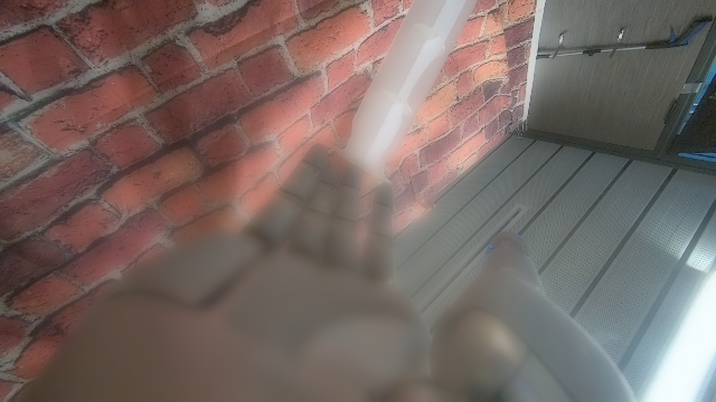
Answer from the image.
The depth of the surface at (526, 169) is 1.98 m.
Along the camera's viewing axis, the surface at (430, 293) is 1.49 m out.
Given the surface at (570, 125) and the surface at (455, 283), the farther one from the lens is the surface at (570, 125).
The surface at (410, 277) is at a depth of 1.60 m.
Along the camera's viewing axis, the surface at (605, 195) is 1.59 m out.
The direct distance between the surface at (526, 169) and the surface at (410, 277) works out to 1.28 m.
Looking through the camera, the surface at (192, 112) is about 0.47 m away.
